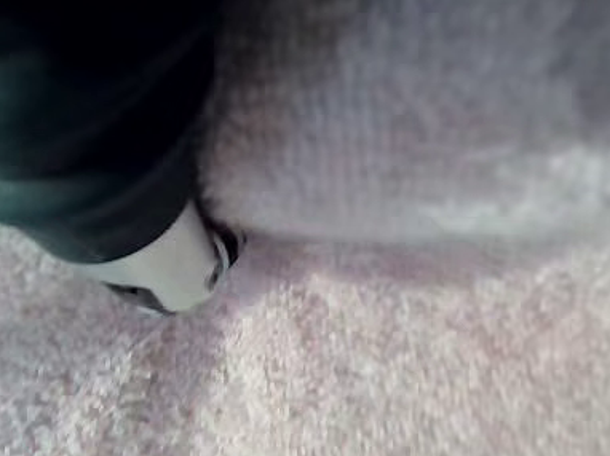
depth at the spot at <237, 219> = 9.0 cm
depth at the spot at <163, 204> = 7.0 cm
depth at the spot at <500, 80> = 8.6 cm
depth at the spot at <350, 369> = 11.6 cm
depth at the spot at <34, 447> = 10.4 cm
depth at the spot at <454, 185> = 8.7 cm
